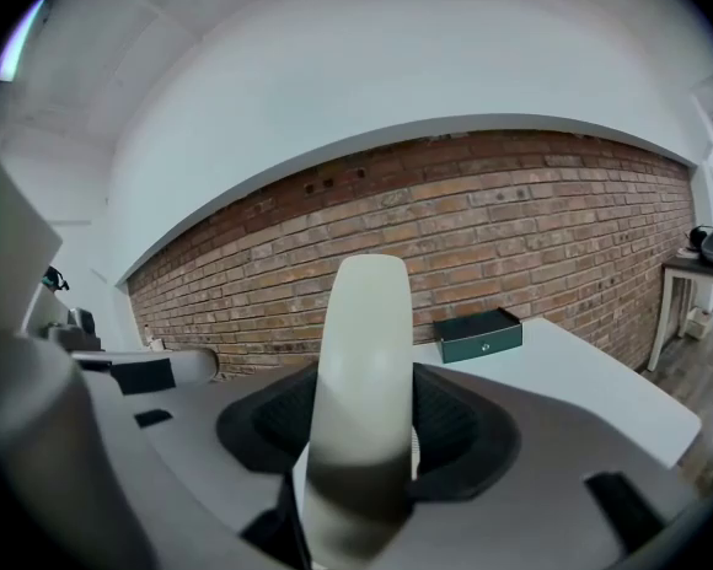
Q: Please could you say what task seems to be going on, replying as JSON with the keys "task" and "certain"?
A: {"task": "possibly approaching or working with a small green drawer box on a white table", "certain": false}
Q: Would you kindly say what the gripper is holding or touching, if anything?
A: The gripper doesn't appear to be holding anything that can be seen clearly.
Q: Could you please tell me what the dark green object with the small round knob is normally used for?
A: It looks like a small drawer box, which is normally used for storing small items.
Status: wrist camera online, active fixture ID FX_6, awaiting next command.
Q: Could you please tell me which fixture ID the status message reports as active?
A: FX_6
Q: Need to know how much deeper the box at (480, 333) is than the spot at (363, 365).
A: roughly 36.5 cm
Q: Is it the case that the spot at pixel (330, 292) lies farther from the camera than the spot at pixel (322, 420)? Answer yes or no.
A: yes
